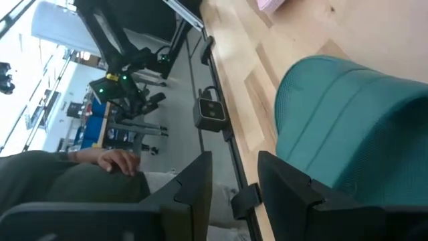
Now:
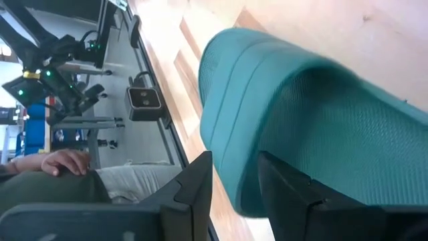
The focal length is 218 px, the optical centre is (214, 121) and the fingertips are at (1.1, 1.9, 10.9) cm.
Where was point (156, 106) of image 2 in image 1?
[220, 118]
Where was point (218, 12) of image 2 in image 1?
[299, 40]
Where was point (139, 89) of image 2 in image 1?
[208, 100]
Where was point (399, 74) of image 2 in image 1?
out of view
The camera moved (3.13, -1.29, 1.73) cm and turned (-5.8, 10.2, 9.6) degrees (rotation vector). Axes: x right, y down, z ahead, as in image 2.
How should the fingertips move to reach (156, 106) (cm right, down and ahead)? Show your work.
Match in image 1: (220, 118)
Lens distortion: small
With the camera's turn undone = (220, 118) rotated by (5.8, -10.2, -9.6) degrees = (179, 98)
Disparity in x = 179 - 156 = 23 px
Pixels from centre = 179 - 214 = -35 px
Depth = (focal length × move right - pixels from centre × move ahead) / disparity = (218 × 3.13 - (-35) × 1.73) / 23 = (682.34 - (-60.55)) / 23 = 742.89 / 23 = 32.3 cm
Right of the camera = (x - centre x) × depth / focal length = (156 - 214) × 32.3 / 218 = -8.6 cm
Down from the camera = (y - centre y) × depth / focal length = (106 - 121) × 32.3 / 218 = -2.2 cm
Offset = (right, down, depth) - fingertips = (-8.6, -2.2, 32.3) - (1.1, 1.9, 10.9) = (-9.7, -4.1, 21.4) cm
Between the fingers? no
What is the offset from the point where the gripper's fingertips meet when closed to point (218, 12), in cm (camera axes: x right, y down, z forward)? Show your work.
Match in image 1: (299, 40)
Lens distortion: small
With the camera's turn undone = (299, 40) rotated by (5.8, -10.2, -9.6) degrees = (244, 8)
Disparity in x = 244 - 218 = 26 px
Pixels from centre = 244 - 214 = 30 px
Depth = (focal length × move right - pixels from centre × move ahead) / disparity = (218 × 3.13 - 30 × 1.73) / 26 = (682.34 - 51.9) / 26 = 630.44 / 26 = 24.2 cm
Right of the camera = (x - centre x) × depth / focal length = (218 - 214) × 24.2 / 218 = 0.4 cm
Down from the camera = (y - centre y) × depth / focal length = (12 - 121) × 24.2 / 218 = -12.1 cm
Offset = (right, down, depth) - fingertips = (0.4, -12.1, 24.2) - (1.1, 1.9, 10.9) = (-0.7, -14.0, 13.3) cm
Between the fingers? no
